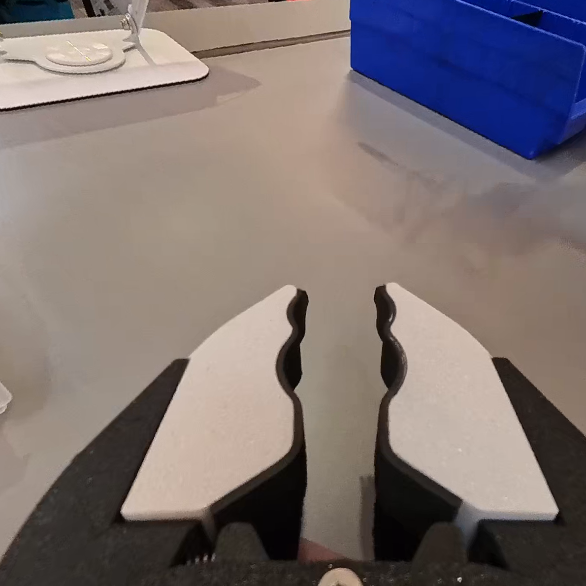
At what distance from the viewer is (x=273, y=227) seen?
298mm

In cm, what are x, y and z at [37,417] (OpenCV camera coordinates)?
(-11.5, 6.0, 19.9)

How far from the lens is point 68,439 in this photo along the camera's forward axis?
191 mm

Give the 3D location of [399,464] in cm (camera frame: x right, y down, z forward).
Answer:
(1.9, 3.0, 6.5)

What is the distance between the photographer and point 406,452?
0.220 ft

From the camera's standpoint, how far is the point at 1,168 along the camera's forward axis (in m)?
0.341

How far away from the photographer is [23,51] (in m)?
0.479

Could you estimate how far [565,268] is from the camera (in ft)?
0.889

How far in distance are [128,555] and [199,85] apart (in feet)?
1.589

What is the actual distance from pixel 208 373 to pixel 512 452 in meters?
0.065

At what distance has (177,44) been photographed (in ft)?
1.753

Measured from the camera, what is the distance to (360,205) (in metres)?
0.320

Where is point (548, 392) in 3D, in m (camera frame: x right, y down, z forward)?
(0.146, 0.057, 0.201)

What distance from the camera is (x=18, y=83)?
0.433 m
